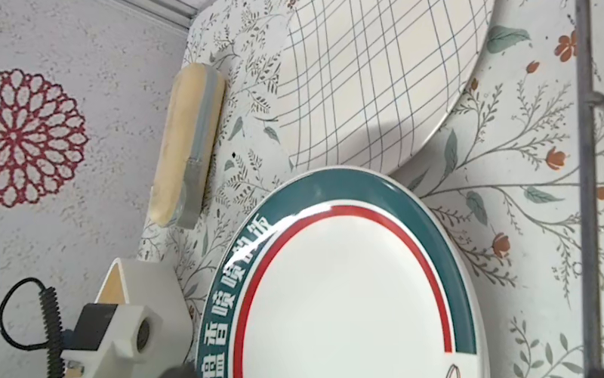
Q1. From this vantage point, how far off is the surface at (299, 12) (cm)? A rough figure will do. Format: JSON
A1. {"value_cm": 51}

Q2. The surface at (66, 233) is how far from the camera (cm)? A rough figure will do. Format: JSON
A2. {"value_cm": 76}

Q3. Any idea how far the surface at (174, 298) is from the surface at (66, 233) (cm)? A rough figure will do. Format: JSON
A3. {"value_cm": 26}

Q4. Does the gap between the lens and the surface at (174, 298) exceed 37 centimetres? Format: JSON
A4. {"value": true}

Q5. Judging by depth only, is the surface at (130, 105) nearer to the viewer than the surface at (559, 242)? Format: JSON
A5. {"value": false}

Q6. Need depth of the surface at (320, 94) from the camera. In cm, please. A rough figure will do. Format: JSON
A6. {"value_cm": 46}

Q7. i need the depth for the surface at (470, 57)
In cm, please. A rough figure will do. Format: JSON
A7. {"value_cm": 32}

